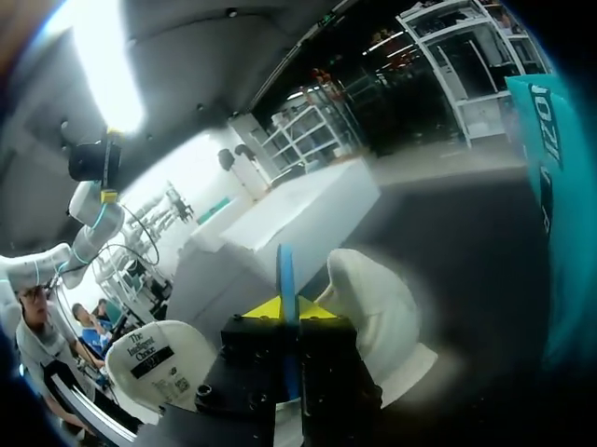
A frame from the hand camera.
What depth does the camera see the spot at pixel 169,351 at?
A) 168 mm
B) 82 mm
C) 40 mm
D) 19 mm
B
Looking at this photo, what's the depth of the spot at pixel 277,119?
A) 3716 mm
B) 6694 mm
A
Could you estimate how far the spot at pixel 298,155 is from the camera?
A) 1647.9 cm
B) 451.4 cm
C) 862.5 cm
B
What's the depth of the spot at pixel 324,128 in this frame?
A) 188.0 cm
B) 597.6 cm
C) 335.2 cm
C
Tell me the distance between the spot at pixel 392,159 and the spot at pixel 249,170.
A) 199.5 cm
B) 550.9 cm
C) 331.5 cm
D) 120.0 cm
C
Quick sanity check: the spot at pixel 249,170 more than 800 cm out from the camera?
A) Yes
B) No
B
